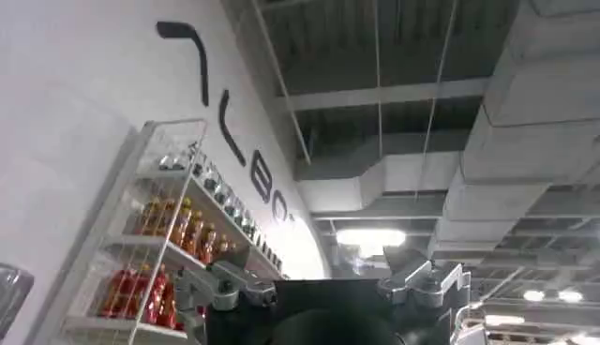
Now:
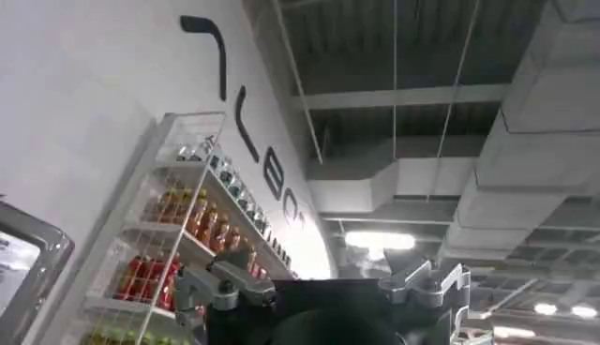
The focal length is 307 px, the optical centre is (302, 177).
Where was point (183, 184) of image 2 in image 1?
[166, 194]
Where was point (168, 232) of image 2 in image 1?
[151, 244]
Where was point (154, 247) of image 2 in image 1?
[137, 260]
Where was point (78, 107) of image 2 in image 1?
[50, 121]
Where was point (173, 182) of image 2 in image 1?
[156, 193]
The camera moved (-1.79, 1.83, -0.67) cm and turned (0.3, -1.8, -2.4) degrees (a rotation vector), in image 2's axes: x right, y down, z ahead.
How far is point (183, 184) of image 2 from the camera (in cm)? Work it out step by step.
In image 1: (166, 194)
Lens distortion: small
Corrected for the turn = (166, 194) rotated by (-0.3, 1.8, 2.4) degrees = (177, 190)
Parallax in x = 177 − 183 = -6 px, too small to triangulate
Depth ≈ 99.5 cm
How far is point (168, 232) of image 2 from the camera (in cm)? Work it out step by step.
In image 1: (151, 244)
Lens distortion: small
Corrected for the turn = (151, 244) rotated by (-0.3, 1.8, 2.4) degrees = (160, 239)
Parallax in x = 160 − 168 = -8 px, too small to triangulate
Depth ≈ 82.6 cm
